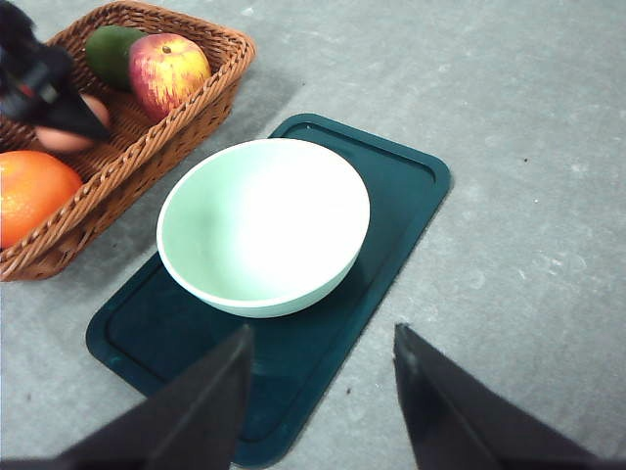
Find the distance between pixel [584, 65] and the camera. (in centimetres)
Roughly 43.4 centimetres.
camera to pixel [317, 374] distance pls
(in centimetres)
Roughly 27.5 centimetres.
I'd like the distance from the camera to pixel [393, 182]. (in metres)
Roughly 0.362 metres.
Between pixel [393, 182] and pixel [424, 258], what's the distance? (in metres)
Roughly 0.073 metres.
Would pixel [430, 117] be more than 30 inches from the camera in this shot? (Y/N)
N.
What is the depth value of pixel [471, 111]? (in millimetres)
Roughly 409 millimetres.
